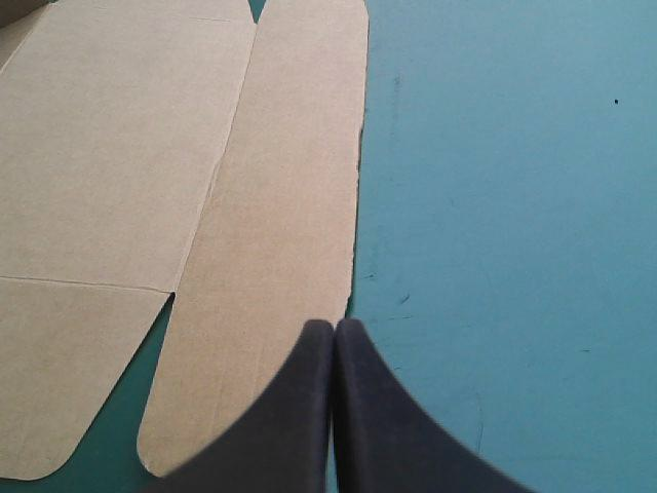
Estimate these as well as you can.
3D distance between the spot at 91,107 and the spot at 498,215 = 29.3 centimetres
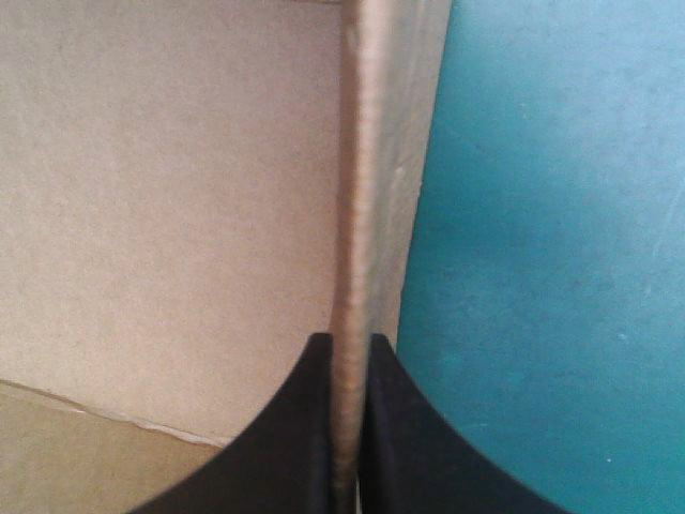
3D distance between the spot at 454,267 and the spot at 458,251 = 0.6 centimetres
